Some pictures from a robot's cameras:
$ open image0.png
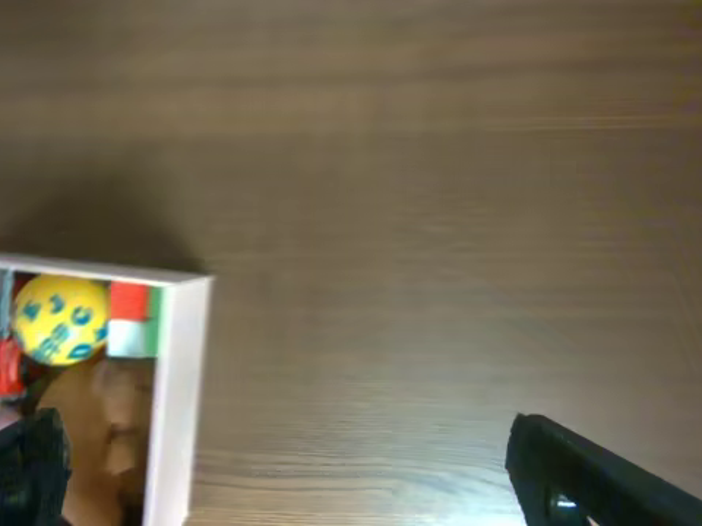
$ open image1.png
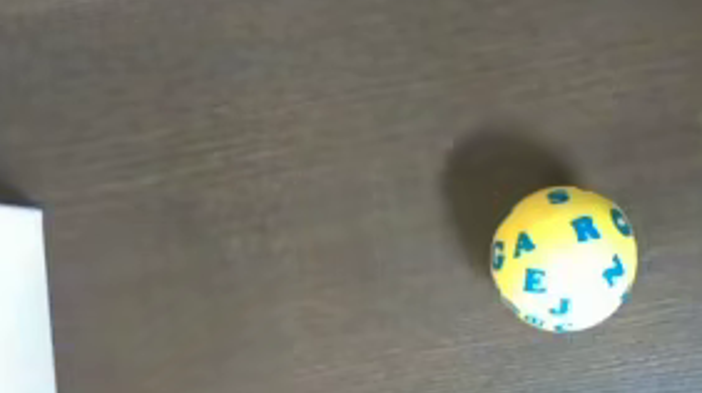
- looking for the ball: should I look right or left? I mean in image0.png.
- left
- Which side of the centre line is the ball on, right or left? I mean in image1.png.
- right
